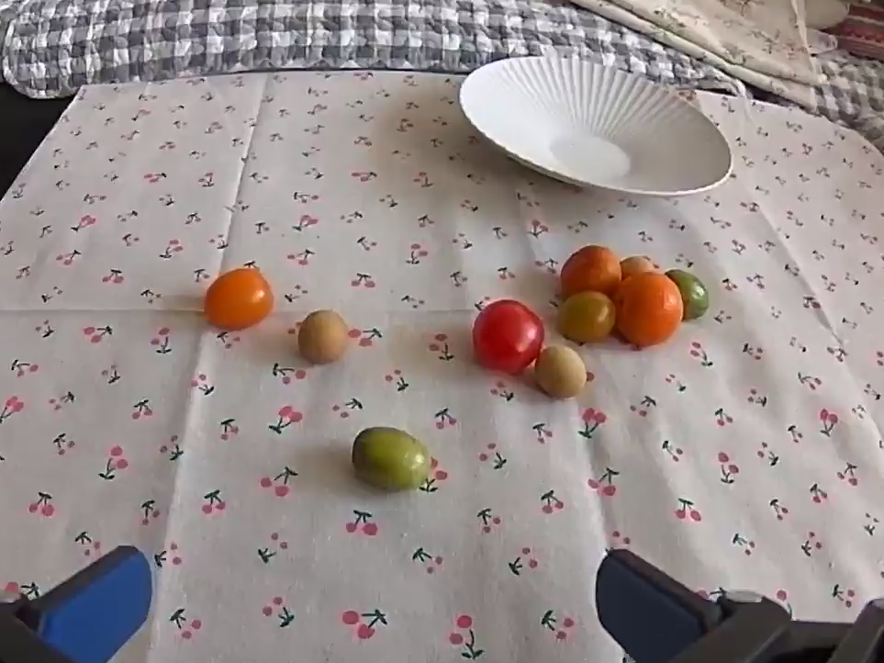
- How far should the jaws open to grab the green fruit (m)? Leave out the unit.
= 0.035
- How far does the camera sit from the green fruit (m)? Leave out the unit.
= 0.296
